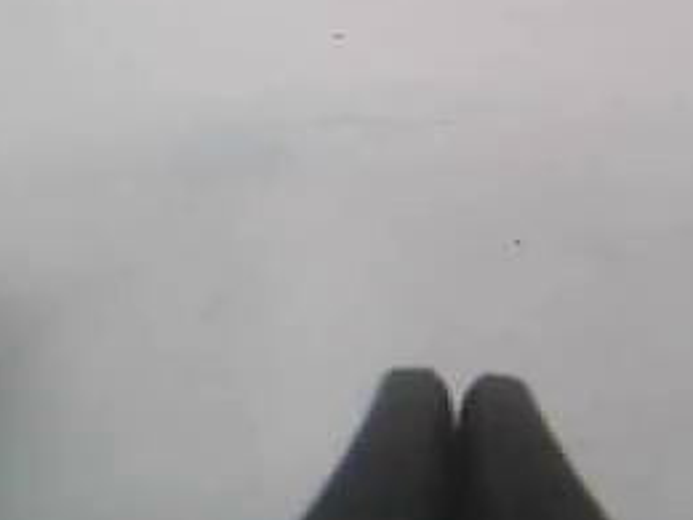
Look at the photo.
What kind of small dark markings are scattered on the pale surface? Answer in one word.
Specks
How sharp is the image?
The image is blurry and lacks fine detail.
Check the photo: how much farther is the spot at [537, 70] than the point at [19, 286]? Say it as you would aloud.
Seven centimetres
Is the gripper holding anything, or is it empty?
Empty, nothing held
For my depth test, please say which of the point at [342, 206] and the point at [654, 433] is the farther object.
The point at [342, 206]
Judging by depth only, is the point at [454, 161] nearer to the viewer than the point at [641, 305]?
No
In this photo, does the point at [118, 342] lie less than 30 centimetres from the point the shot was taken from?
No
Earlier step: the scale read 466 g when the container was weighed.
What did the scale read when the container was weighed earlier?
The scale read 466 g.
